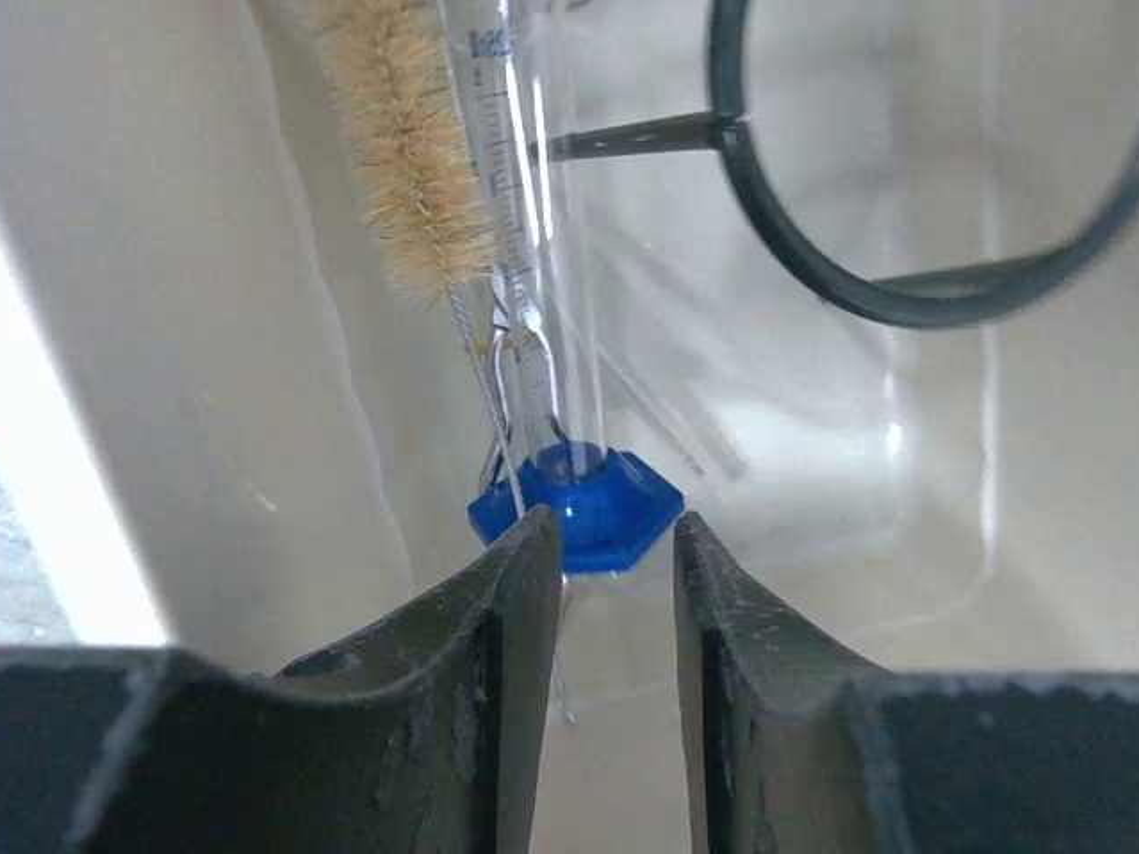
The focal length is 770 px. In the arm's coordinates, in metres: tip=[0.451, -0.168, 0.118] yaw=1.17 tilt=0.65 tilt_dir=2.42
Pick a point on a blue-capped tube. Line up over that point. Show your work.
Blue-capped tube: at (581, 505)
Going straight down, the gripper lands at: (574, 433)
Error right in the image ≈ -0.001 m
Error up in the image ≈ -0.012 m
Image right, in the arm's axes = (cos(yaw), sin(yaw)) = (cos(1.17), sin(1.17)) = (0.390, 0.921)
Image up, in the arm's axes = (-sin(yaw), cos(yaw)) = (-0.921, 0.390)
Move = error right × image right + error up × image up = -0.001 × (0.390, 0.921) + (-0.012) × (-0.921, 0.390) = (0.011, -0.006) m
Target = tip + move = (0.451, -0.168) + (0.011, -0.006) = (0.462, -0.174) m
Length of the move = √(0.011² + (-0.006)²) = 0.013 m
Lined up to begin with (within 0.02 m)? 0.013 < 0.02, so yes
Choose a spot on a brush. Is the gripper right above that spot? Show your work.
Brush: at (401, 139)
Going straight down, the gripper lands at: (574, 433)
Error right in the image ≈ -0.038 m
Error up in the image ≈ 0.072 m
Image right, in the arm's axes = (cos(yaw), sin(yaw)) = (cos(1.17), sin(1.17)) = (0.390, 0.921)
Image up, in the arm's axes = (-sin(yaw), cos(yaw)) = (-0.921, 0.390)
Move = error right × image right + error up × image up = -0.038 × (0.390, 0.921) + 0.072 × (-0.921, 0.390) = (-0.081, -0.007) m
Target = tip + move = (0.451, -0.168) + (-0.081, -0.007) = (0.370, -0.175) m
Length of the move = √((-0.081)² + (-0.007)²) = 0.081 m
Lined up (within 0.02 m)? 0.081 ≥ 0.02, so no
